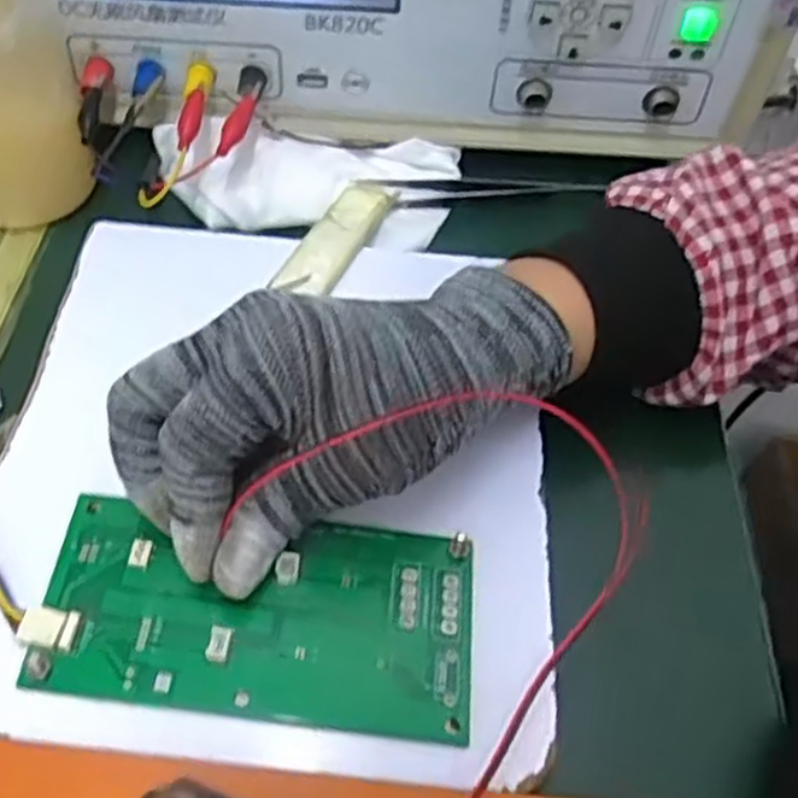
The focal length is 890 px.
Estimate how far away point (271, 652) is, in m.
0.279
